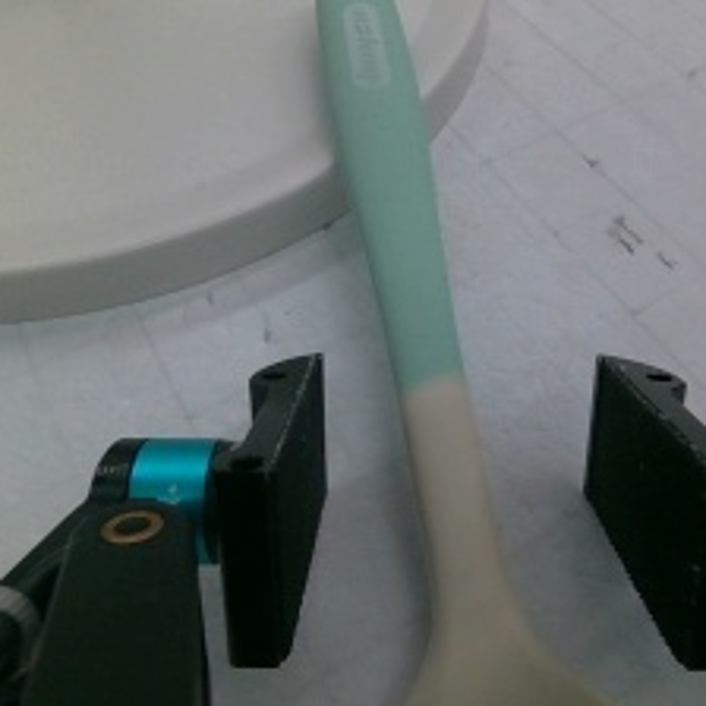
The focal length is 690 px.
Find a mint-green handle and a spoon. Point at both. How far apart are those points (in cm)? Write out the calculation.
Mint-green handle: at (367, 61), depth ≈ 13.1 cm
Spoon: at (499, 701), depth ≈ 7.9 cm
Difference across the image ≈ 10.0 cm
Depth difference = 13.1 - 7.9 = 5.2 cm
Total distance = sqrt(difference across the image^2 + depth difference^2) = sqrt(10.0^2 + 5.2^2) = 11.3 cm
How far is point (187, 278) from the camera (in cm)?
12.8
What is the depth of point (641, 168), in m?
0.15
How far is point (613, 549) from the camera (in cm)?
10.5
